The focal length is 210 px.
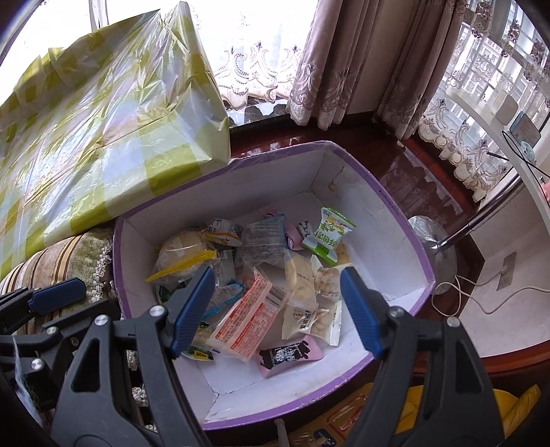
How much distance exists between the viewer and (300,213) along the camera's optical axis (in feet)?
1.137

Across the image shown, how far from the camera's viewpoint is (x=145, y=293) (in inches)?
7.91

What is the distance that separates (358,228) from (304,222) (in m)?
0.083

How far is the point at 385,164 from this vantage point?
4.310 feet

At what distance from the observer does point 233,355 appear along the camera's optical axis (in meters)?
0.196

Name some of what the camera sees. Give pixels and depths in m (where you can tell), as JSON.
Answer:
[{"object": "white cable", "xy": [486, 312]}, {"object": "white cardboard box", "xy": [240, 192], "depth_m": 0.288}, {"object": "green checked plastic cloth", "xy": [103, 120]}, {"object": "green-and-white packet", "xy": [328, 233], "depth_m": 0.283}, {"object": "pink chocolate packet", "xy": [290, 354], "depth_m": 0.219}, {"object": "orange-and-white packet", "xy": [247, 314], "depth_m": 0.212}]

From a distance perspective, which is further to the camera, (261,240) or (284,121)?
(284,121)

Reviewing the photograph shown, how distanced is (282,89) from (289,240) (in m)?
1.075

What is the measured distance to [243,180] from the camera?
0.269 meters

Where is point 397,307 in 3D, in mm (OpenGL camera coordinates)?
(50, -39, -72)

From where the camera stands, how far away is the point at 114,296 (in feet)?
0.474

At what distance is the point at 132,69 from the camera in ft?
0.951

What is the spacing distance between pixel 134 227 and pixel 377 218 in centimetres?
31.6

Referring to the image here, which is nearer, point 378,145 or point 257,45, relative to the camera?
point 257,45

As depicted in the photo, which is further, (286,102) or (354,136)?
(354,136)

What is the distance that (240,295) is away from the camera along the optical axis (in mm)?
244

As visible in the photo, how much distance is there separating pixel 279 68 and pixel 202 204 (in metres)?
1.037

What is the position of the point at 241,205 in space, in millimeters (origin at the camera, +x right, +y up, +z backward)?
(-55, 13, -313)
